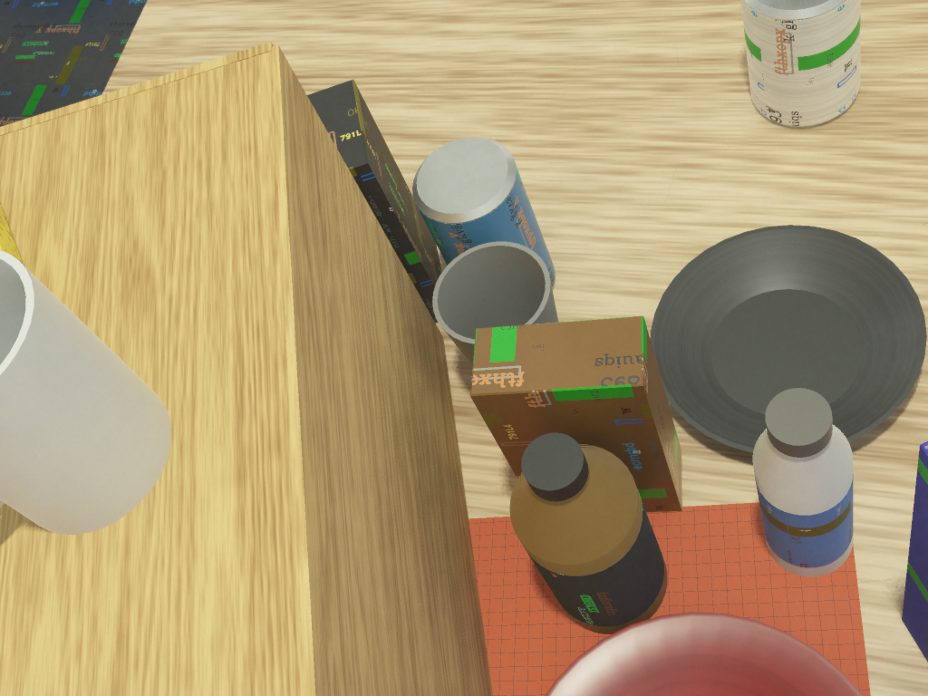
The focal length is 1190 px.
### What's the depth of the bottle located at <588, 533> in this frame? I need it in mm.
577mm

### the depth at the plate located at <787, 332>? I need it in mm.
744mm

### Along the viewing direction, how far away is the box located at <581, 396>? I need it in mm.
590mm

### Depth reading at pixel <561, 306>? I need it in mm.
805mm

### Which is the more faraway one, pixel <880, 646> or pixel <681, 374>?
Pixel <681, 374>

### quick check: pixel <452, 418> or pixel <72, 231> closer to cam?
Pixel <72, 231>

### I need to know if pixel <436, 605> is closer than 1000mm to the camera. (Y/N)
Y

### Q: distance between the bottle located at <588, 533> and pixel <452, 418>? I need it in mm.
214mm

